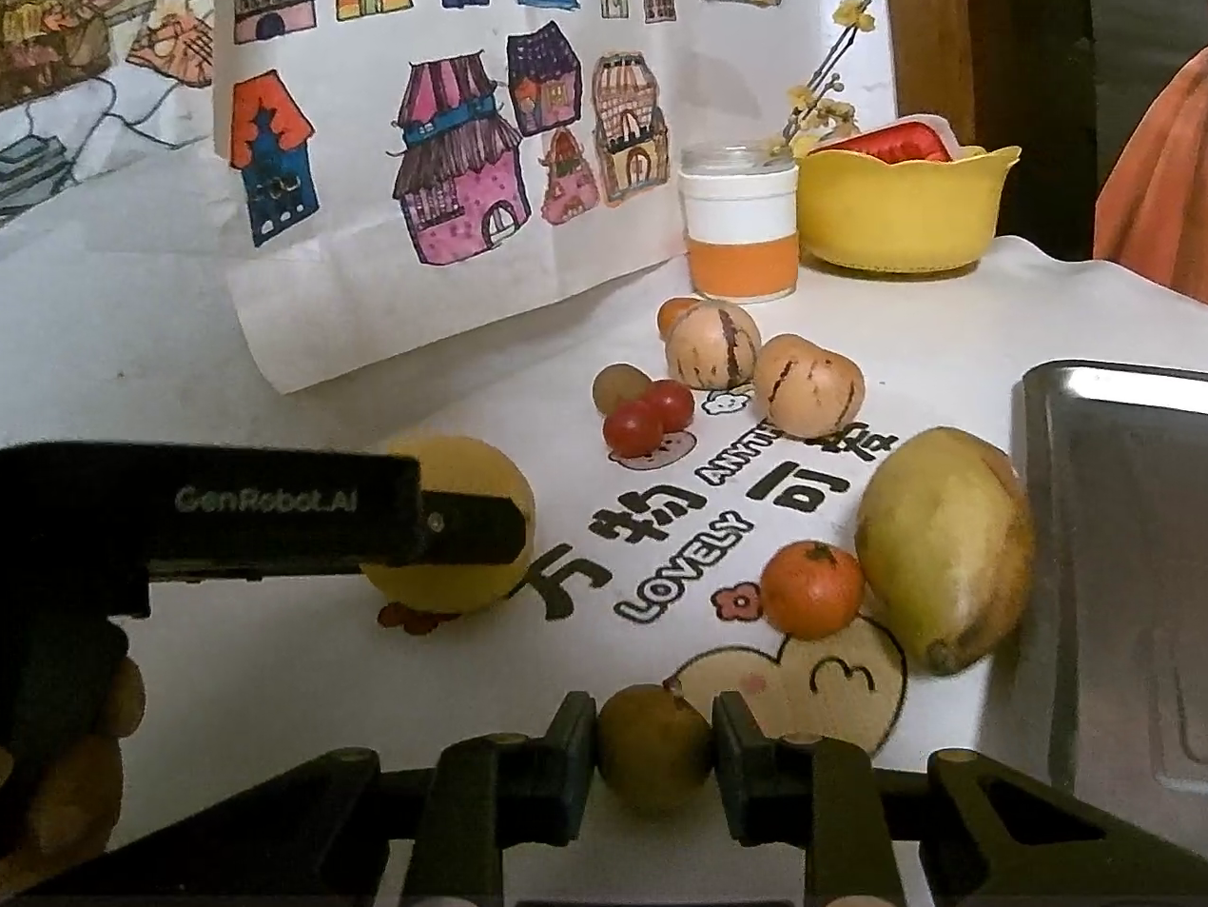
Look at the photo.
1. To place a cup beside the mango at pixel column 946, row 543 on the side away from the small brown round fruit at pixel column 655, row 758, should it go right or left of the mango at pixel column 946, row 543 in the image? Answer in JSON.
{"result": "right"}
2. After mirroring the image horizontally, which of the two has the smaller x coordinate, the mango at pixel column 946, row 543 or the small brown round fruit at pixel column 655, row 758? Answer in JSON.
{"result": "the mango"}
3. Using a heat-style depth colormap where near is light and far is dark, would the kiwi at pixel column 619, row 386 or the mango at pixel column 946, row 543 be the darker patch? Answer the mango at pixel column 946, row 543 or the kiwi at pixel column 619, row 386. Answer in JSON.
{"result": "the kiwi"}
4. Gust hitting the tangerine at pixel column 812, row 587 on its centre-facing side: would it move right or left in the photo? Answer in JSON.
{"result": "right"}
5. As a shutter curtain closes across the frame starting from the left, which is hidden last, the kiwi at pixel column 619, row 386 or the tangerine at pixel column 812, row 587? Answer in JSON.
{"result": "the tangerine"}
